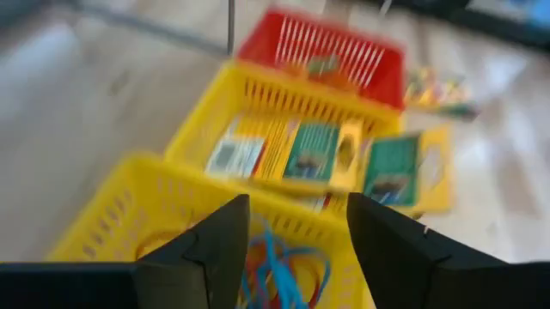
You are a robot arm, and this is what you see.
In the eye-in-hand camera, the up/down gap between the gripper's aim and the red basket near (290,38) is 8 centimeters up.
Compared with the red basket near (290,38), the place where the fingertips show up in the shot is lower.
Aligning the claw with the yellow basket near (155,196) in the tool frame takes 9 centimeters left and 3 centimeters down.
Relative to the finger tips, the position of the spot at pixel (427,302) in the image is lower.
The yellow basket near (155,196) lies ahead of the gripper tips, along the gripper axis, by 7 centimeters.
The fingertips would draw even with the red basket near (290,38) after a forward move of 25 centimeters.
